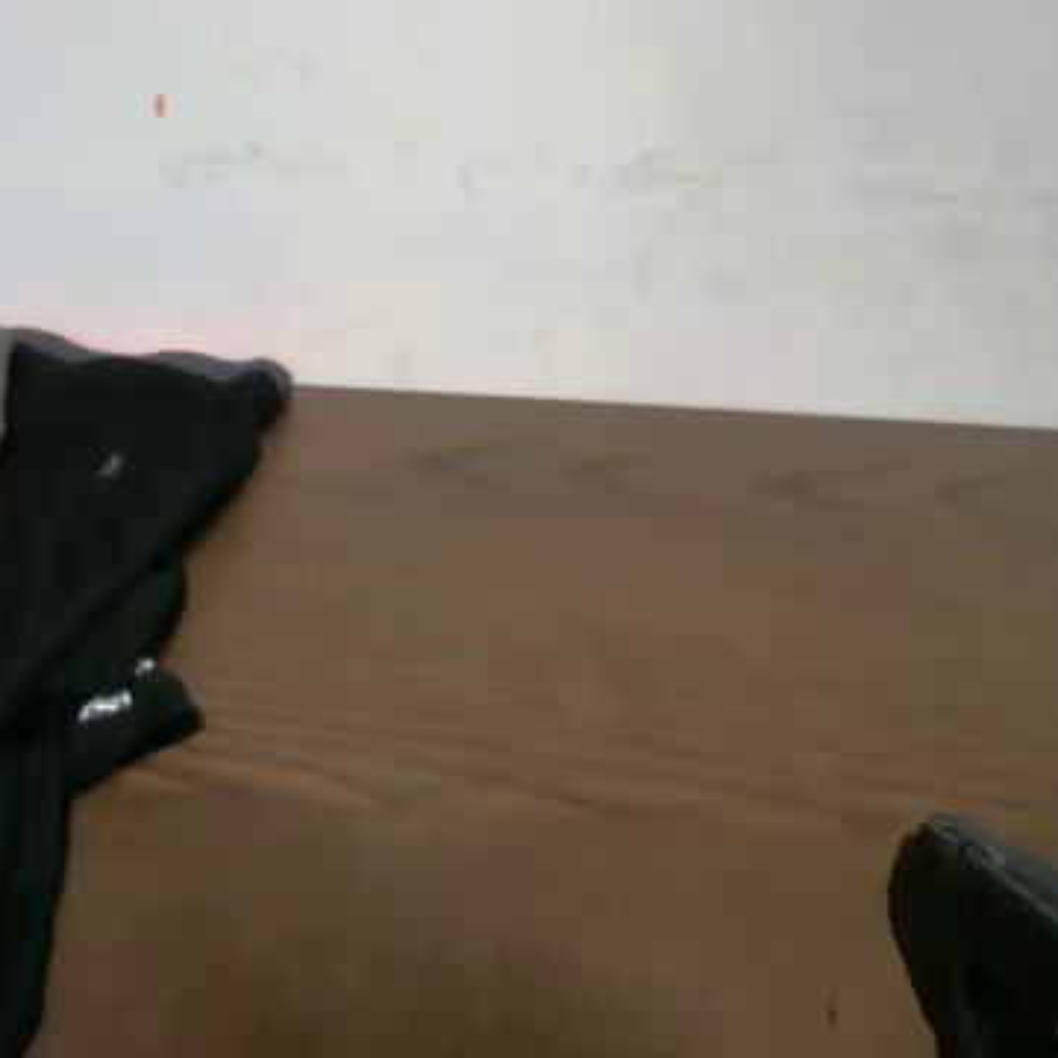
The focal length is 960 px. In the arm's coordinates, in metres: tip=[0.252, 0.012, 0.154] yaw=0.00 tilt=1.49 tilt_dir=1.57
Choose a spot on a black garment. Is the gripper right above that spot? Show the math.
Black garment: at (130, 430)
Spot straight below the gripper: below the image
Error right in the image ≈ -0.158 m
Error up in the image ≈ 0.385 m
Image right, in the arm's axes = (cos(yaw), sin(yaw)) = (cos(0.00), sin(0.00)) = (1.000, 0.000)
Image up, in the arm's axes = (-sin(yaw), cos(yaw)) = (0.000, 1.000)
Move = error right × image right + error up × image up = -0.158 × (1.000, 0.000) + 0.385 × (0.000, 1.000) = (-0.158, 0.385) m
New position = tip + move = (0.252, 0.012) + (-0.158, 0.385) = (0.094, 0.397) m
Distance to move = √((-0.158)² + 0.385²) = 0.416 m
Lined up (within 0.02 m)? 0.416 ≥ 0.02, so no
